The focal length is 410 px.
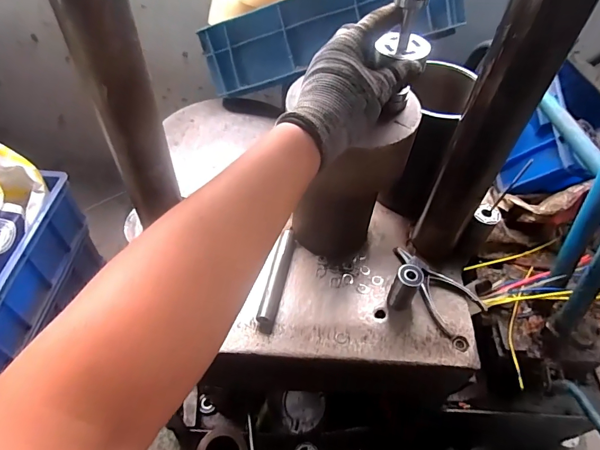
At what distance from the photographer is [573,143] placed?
2.005ft

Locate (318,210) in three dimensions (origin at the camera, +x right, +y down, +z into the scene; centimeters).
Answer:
(2.3, -1.8, 52.7)

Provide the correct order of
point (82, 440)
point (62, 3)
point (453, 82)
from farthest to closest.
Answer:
1. point (453, 82)
2. point (62, 3)
3. point (82, 440)

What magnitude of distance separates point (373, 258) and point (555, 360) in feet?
1.015

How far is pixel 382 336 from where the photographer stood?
20.31 inches

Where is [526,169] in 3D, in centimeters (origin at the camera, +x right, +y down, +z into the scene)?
(40.6, -9.9, 73.2)

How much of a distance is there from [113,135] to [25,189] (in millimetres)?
530

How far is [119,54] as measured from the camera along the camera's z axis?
1.267 feet

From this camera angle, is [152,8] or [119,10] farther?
[152,8]

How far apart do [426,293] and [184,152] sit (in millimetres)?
437

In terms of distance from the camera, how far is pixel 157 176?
1.684ft

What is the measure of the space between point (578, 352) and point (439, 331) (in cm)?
26.1

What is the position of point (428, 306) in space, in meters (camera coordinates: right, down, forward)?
(0.169, 0.107, 0.540)

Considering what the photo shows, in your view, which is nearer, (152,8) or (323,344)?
(323,344)

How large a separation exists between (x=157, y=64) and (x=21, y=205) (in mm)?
461

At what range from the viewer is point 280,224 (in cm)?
33.3

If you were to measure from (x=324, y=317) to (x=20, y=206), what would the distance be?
0.700 m

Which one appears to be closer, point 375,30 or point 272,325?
point 375,30

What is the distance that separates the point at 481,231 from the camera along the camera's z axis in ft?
1.859

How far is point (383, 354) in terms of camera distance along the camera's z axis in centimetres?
50.1

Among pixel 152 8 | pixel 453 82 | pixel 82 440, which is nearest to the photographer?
pixel 82 440

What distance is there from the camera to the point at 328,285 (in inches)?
21.96

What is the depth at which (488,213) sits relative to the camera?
0.558 meters
